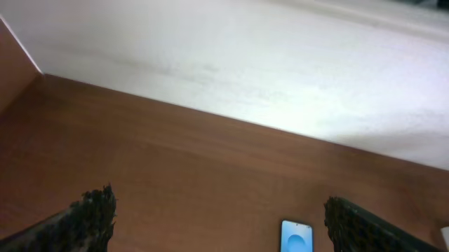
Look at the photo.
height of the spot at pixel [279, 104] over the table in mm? 107 millimeters.
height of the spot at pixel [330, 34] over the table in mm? 328 millimeters.
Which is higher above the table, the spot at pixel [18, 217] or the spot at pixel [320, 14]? The spot at pixel [320, 14].
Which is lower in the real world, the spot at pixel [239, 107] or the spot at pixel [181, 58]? The spot at pixel [239, 107].
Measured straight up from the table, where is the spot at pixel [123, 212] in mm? 0 millimeters.
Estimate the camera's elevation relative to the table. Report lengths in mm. 552 millimeters.
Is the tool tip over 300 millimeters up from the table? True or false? True.
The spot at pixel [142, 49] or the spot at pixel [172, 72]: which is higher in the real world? The spot at pixel [142, 49].
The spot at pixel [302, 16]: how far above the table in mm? 347 millimeters.
